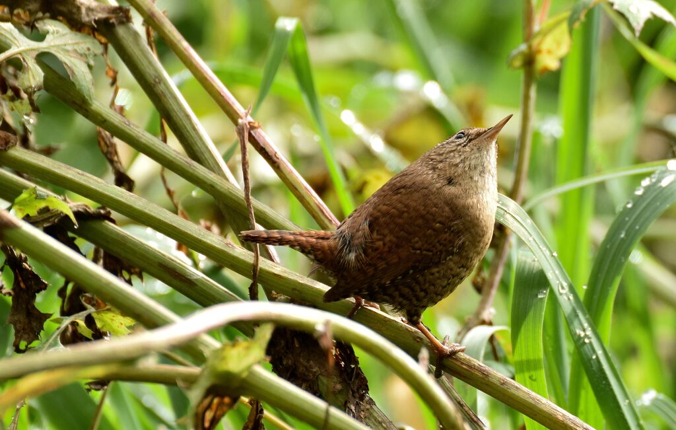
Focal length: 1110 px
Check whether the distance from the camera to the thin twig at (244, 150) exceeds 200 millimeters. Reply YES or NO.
YES
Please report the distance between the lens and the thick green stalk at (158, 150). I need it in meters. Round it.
0.32 meters
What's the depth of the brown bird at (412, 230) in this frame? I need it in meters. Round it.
0.36 meters
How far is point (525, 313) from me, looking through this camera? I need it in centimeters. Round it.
33 centimeters
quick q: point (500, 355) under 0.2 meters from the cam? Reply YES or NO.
NO
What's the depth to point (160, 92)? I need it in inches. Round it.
13 inches
